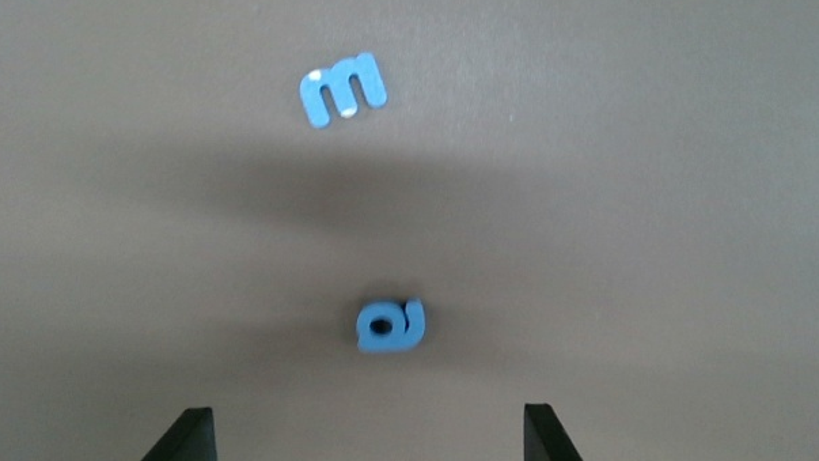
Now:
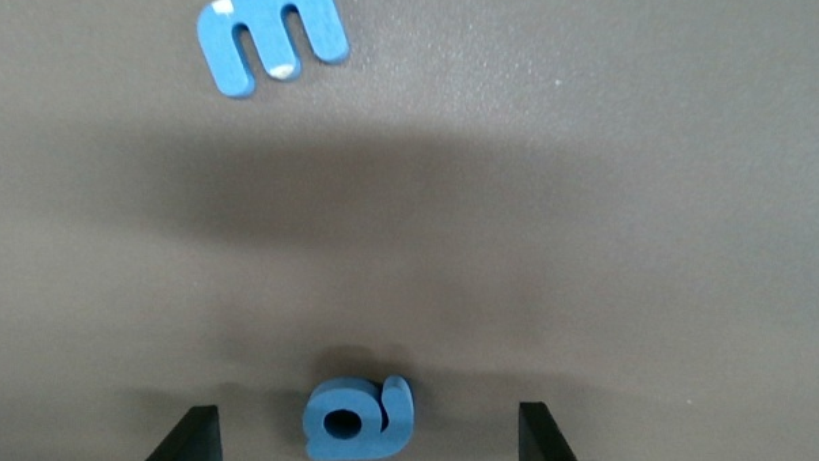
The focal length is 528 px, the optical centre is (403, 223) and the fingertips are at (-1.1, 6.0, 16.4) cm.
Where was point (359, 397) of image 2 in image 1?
[391, 311]
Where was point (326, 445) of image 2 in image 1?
[370, 341]
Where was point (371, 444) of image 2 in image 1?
[398, 339]
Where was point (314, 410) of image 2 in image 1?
[363, 319]
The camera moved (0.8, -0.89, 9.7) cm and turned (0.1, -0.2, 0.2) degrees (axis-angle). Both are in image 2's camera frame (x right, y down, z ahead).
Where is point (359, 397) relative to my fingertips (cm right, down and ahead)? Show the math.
In image 1: (391, 311)
Lens distortion: small
Corrected for the turn = (391, 311) rotated by (-0.1, 0.2, -0.2) degrees = (393, 312)
Parallax in y = 312 - 397 = -85 px
Pixels from centre = 312 - 223 = 89 px
Depth = (focal length * move down - pixels from centre * move ahead) / parallax = (528 * (-0.89) - 89 * 9.7) / (-85) = (-469.92 - 863.3) / (-85) = -1333.22 / (-85) = 15.7 cm
Right of the camera = (x - centre x) * depth / focal length = (359 - 403) * 15.7 / 528 = -1.3 cm
Down from the camera = (y - centre y) * depth / focal length = (397 - 223) * 15.7 / 528 = 5.2 cm
From the fingertips = (right, down, depth) - fingertips = (-1.3, 5.2, 15.7) - (-1.1, 6.0, 16.4) = (-0.2, -0.8, -0.7) cm
If I closed now, would that point be between the fingertips? yes
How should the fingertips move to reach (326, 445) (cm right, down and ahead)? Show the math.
In image 1: (370, 341)
Lens distortion: small
Corrected for the turn = (370, 341) rotated by (-0.1, 0.2, -0.2) degrees = (372, 342)
Parallax in y = 342 - 445 = -103 px
Pixels from centre = 342 - 223 = 119 px
Depth = (focal length * move down - pixels from centre * move ahead) / parallax = (528 * (-0.89) - 119 * 9.7) / (-103) = (-469.92 - 1154.3) / (-103) = -1624.22 / (-103) = 15.8 cm
Right of the camera = (x - centre x) * depth / focal length = (326 - 403) * 15.8 / 528 = -2.3 cm
Down from the camera = (y - centre y) * depth / focal length = (445 - 223) * 15.8 / 528 = 6.6 cm
From the fingertips = (right, down, depth) - fingertips = (-2.3, 6.6, 15.8) - (-1.1, 6.0, 16.4) = (-1.2, 0.6, -0.6) cm
If I closed now, would that point be between the fingertips? yes
